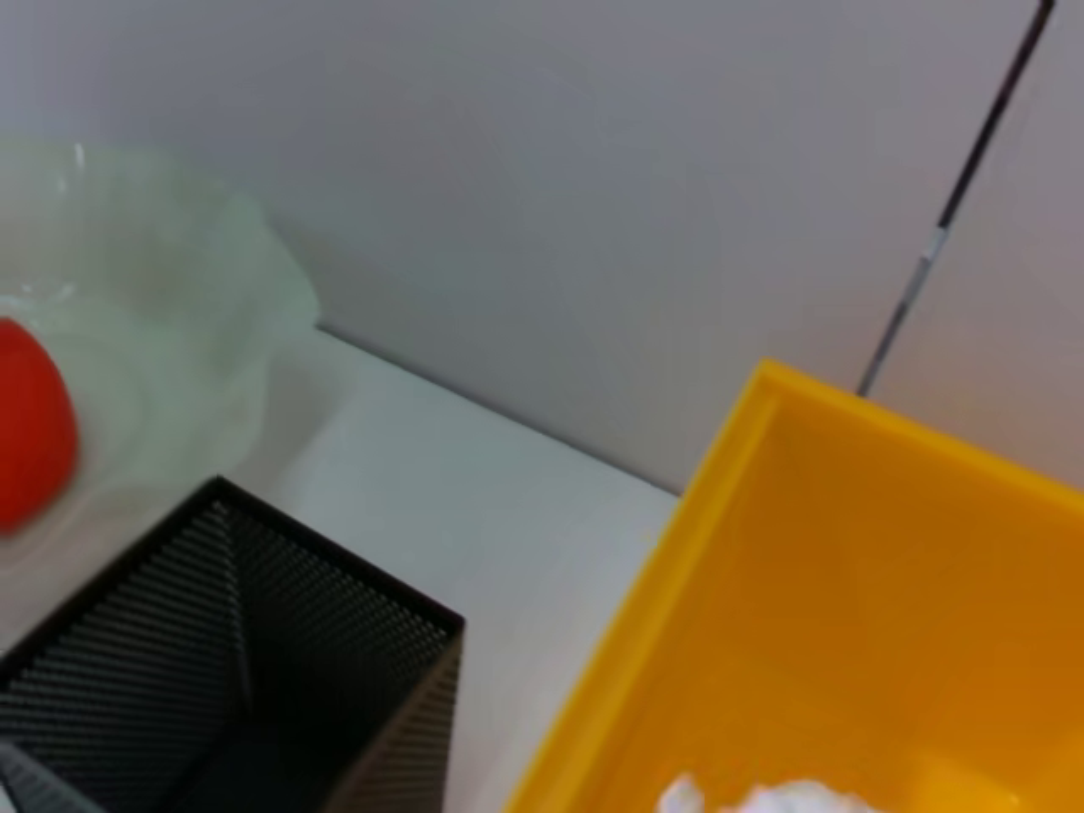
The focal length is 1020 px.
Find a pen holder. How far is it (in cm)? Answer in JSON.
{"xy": [221, 678], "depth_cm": 28.5}
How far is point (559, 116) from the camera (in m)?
0.334
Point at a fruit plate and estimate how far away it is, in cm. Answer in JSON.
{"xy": [151, 320], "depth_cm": 42.6}
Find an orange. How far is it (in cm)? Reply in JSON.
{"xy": [26, 424], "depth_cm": 34.0}
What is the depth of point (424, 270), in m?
0.403
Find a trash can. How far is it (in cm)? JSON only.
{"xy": [798, 578], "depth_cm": 32.6}
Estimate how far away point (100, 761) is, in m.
0.246
